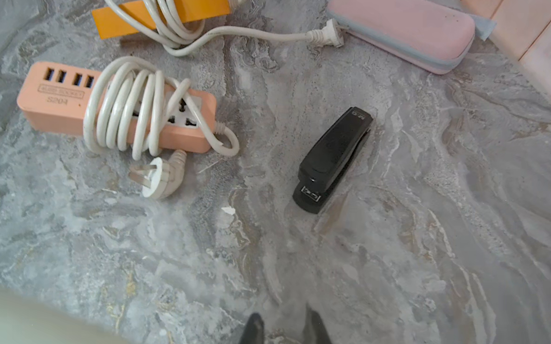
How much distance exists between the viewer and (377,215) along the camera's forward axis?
282 millimetres

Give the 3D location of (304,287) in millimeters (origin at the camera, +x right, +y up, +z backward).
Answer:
(24, -86, -256)

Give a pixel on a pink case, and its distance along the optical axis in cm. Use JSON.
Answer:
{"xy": [399, 19], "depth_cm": 35.6}

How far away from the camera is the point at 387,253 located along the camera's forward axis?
266 mm

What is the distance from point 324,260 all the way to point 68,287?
0.687 feet

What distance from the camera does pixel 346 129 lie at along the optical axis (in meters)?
0.281

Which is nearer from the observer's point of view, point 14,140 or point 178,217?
point 178,217

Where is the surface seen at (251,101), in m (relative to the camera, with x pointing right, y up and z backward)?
(-0.027, 0.077, -0.354)

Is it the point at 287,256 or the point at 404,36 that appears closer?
the point at 287,256

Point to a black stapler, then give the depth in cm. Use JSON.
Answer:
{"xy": [333, 158], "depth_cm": 26.1}

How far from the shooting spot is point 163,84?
28.0 centimetres

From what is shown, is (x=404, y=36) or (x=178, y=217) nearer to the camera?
(x=178, y=217)

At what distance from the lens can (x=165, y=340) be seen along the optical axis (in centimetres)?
24.4

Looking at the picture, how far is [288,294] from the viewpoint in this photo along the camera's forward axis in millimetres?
255

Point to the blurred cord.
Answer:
(3, 338)

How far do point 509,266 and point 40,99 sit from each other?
41.1 centimetres

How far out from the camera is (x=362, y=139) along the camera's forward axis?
0.311 meters

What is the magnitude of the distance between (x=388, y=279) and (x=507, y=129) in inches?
8.25

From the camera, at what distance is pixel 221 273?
0.265m
